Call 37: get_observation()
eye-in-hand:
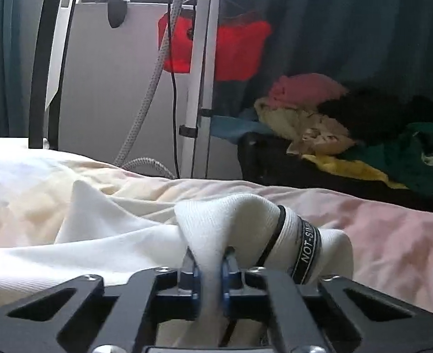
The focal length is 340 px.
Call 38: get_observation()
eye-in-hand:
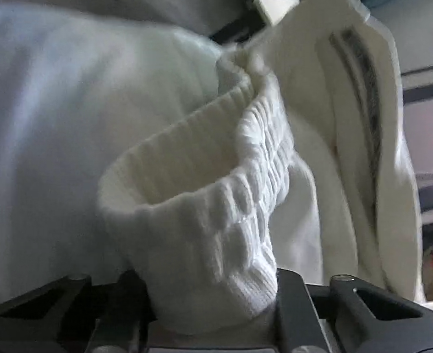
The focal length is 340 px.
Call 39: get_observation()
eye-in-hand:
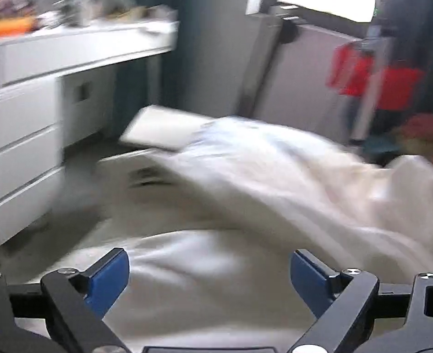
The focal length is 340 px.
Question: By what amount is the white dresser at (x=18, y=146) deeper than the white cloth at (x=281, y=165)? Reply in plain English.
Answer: Measured from the camera, the white dresser at (x=18, y=146) sits behind the white cloth at (x=281, y=165) by 0.35 meters.

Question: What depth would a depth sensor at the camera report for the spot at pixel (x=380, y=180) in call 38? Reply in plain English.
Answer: By my estimate, the spot at pixel (x=380, y=180) in call 38 is 0.27 meters from the camera.

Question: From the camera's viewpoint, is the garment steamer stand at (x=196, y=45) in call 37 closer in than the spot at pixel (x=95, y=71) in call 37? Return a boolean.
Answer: true

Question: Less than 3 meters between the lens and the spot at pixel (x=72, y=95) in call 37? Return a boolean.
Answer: true

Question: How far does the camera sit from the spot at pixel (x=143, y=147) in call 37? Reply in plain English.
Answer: The spot at pixel (x=143, y=147) in call 37 has a depth from the camera of 1.56 meters.

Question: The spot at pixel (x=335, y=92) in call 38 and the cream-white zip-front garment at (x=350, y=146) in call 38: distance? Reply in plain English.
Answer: The cream-white zip-front garment at (x=350, y=146) in call 38 lies at a distance from the spot at pixel (x=335, y=92) in call 38 of about 0.05 meters.

